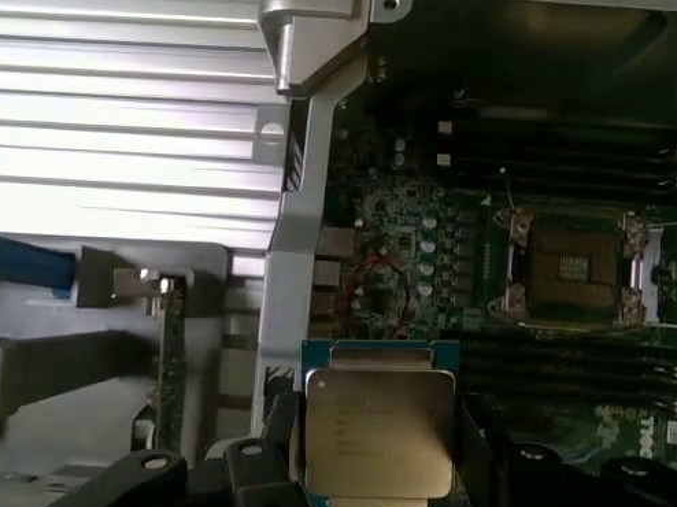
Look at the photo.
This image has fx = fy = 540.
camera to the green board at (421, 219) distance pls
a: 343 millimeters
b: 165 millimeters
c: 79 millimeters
a
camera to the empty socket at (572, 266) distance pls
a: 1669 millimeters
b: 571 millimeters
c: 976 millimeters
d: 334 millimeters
d
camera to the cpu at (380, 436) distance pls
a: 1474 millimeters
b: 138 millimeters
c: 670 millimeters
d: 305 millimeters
b
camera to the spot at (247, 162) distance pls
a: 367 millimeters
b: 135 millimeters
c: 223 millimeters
a
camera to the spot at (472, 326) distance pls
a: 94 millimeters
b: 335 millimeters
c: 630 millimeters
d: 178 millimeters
b
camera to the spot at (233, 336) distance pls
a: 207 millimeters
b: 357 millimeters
b
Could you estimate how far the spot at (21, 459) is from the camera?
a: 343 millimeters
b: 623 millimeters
a
